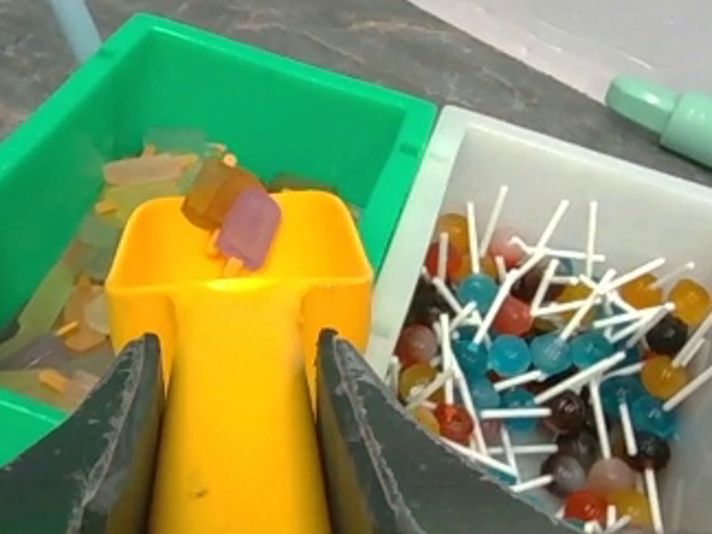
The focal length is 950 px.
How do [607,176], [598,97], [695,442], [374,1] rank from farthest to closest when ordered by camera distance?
[374,1] → [598,97] → [607,176] → [695,442]

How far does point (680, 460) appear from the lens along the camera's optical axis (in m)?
0.32

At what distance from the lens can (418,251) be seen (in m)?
0.28

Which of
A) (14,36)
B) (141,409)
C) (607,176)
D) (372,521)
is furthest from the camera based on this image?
(14,36)

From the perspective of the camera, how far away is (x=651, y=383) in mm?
332

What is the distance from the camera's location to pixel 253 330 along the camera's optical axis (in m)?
0.16

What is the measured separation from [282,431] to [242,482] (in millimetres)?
12

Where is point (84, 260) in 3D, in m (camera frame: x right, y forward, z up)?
(-0.095, 0.324, 0.002)

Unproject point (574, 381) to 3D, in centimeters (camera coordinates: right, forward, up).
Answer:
(7.1, 32.2, -3.7)

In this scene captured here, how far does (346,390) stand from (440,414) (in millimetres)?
189

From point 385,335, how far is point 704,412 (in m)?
0.12

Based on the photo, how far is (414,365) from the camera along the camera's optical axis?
309 mm

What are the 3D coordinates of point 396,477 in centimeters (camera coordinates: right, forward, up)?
(0.4, 9.3, -2.0)

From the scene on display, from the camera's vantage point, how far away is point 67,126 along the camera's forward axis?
29.8cm

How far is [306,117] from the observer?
352mm

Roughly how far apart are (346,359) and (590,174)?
22.5 cm

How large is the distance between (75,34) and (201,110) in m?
0.06

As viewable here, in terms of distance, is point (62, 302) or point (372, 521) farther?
point (62, 302)

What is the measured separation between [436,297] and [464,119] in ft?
0.21

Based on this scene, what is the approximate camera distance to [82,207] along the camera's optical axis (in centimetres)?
32.8

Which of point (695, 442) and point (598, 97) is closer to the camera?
point (695, 442)

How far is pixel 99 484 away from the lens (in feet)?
0.29

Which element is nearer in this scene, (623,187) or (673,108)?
(623,187)
